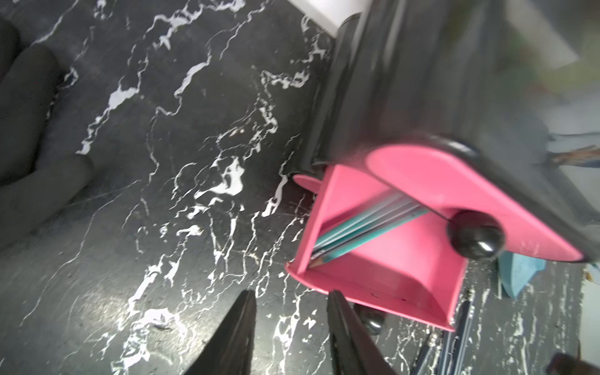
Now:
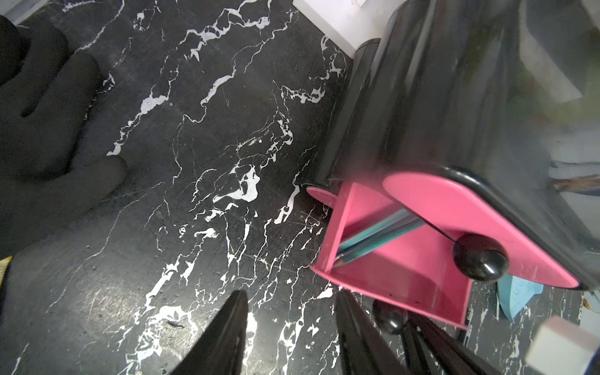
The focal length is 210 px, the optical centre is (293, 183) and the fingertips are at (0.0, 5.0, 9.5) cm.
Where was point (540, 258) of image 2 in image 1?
[540, 232]
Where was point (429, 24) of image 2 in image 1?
out of view
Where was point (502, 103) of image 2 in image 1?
[489, 69]
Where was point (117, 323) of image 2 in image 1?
[100, 331]
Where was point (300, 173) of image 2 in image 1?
[286, 162]
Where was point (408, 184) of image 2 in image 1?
[392, 158]
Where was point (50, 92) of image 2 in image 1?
[4, 89]
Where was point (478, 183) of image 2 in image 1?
[468, 152]
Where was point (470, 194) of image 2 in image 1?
[459, 164]
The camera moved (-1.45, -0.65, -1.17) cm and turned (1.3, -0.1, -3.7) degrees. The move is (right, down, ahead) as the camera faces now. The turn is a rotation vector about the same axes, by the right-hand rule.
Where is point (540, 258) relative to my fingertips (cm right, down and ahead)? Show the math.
In image 1: (540, 232)
Lens distortion: small
With the camera's turn undone = (540, 232) rotated by (-1.3, 0.1, 3.7) degrees = (539, 253)
Shift in y = 253 - 258 = -5 px, too small to triangulate
Estimated depth ≈ 13.3 cm
Right of the camera ≈ 15.7 cm
Down from the camera ≈ 4.5 cm
Offset = (right, down, depth) - fingertips = (15.7, 4.5, 13.3) - (0.0, 5.0, 9.5) = (15.7, -0.5, 3.8) cm
Between the fingers? no
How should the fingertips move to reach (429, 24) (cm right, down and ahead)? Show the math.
In image 1: out of view, so can't triangulate
Estimated depth ≈ 15.2 cm
Right of the camera ≈ 9.9 cm
Down from the camera ≈ -10.8 cm
Offset = (right, down, depth) - fingertips = (9.9, -10.8, 15.2) - (0.0, 5.0, 9.5) = (9.9, -15.8, 5.7) cm
Between the fingers? no
